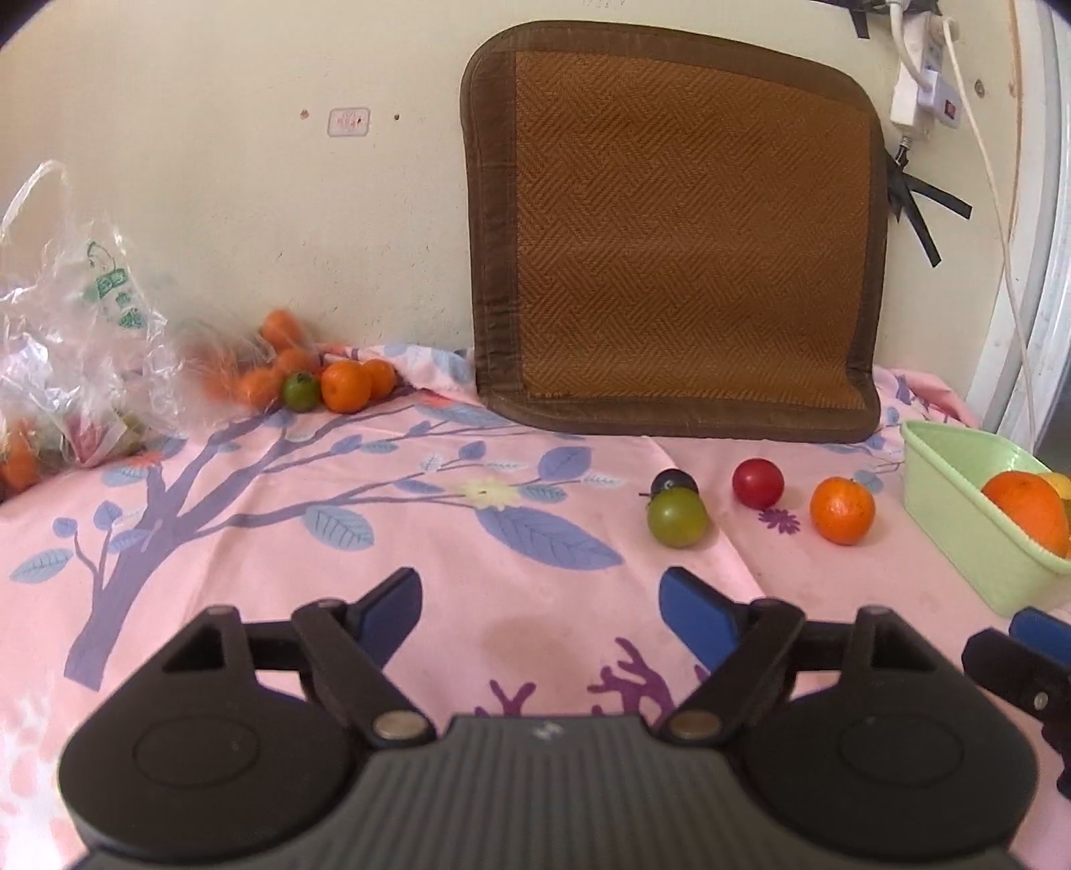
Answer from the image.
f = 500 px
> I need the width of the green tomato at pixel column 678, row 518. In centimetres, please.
2.7cm
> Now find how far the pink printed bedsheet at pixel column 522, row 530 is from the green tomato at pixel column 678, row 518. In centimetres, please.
7.1cm
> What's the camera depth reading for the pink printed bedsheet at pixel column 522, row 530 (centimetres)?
22.6cm
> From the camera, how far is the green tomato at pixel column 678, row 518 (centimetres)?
21.8cm
